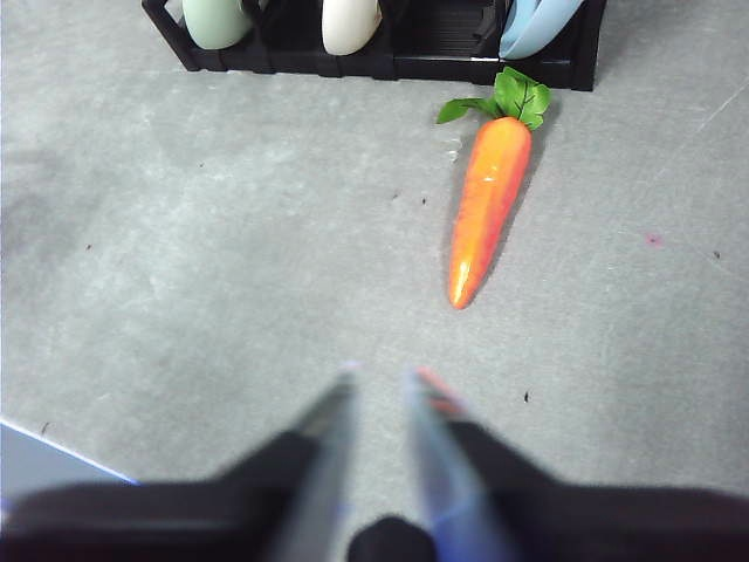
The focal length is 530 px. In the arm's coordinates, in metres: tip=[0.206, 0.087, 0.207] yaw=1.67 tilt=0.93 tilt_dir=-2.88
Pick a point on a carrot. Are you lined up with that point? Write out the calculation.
Carrot: at (500, 155)
Spot straight below the gripper: (455, 502)
Offset right in the picture ≈ 0.049 m
Offset up in the picture ≈ 0.210 m
Picture right, in the arm's axes = (cos(yaw), sin(yaw)) = (cos(1.67), sin(1.67)) = (-0.099, 0.995)
Picture up, in the arm's axes = (-sin(yaw), cos(yaw)) = (-0.995, -0.099)
Move = offset right · picture right + offset up · picture up = 0.049 · (-0.099, 0.995) + 0.210 · (-0.995, -0.099) = (-0.214, 0.028) m
New position = tip + move = (0.206, 0.087) + (-0.214, 0.028) = (-0.008, 0.115) m
Length of the move = √((-0.214)² + 0.028²) = 0.216 m
Lined up (within 0.02 m)? 0.216 ≥ 0.02, so no
